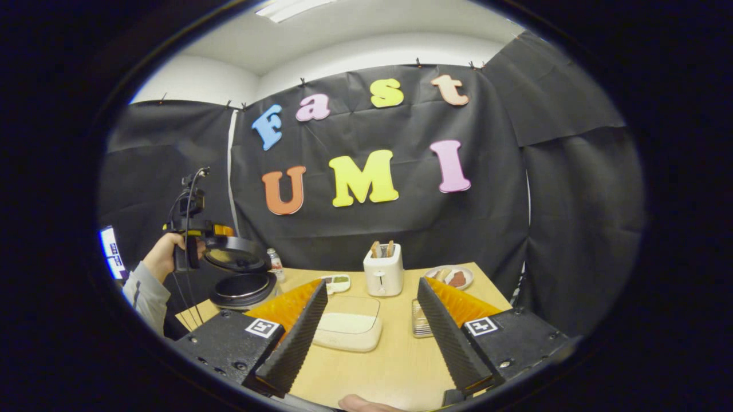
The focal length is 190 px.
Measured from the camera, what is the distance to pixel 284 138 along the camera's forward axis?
40.20 inches

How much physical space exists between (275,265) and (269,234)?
37.9cm

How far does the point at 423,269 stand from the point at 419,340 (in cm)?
48.1

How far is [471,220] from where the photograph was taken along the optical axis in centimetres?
85.0

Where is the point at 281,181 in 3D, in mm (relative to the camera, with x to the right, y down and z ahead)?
(-536, -197, 1033)

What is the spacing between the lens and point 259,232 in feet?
3.431

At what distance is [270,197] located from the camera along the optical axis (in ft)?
3.401

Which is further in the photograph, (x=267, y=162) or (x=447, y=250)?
(x=267, y=162)

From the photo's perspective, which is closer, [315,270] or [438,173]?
[438,173]

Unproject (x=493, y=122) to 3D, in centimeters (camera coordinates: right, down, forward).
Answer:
(72.0, -57.2, 77.2)

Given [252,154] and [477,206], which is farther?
[252,154]

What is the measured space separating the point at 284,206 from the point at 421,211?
78.3 centimetres

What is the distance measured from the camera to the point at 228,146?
1.050m

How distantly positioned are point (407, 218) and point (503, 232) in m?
0.556

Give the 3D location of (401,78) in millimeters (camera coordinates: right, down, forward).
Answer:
(209, -975, 905)

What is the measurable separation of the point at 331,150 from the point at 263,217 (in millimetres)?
635

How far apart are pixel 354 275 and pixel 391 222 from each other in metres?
0.354

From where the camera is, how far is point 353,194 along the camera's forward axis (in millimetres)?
990

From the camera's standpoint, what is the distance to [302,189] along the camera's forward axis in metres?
1.025

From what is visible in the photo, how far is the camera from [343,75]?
955 millimetres

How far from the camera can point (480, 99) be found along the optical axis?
0.767 m
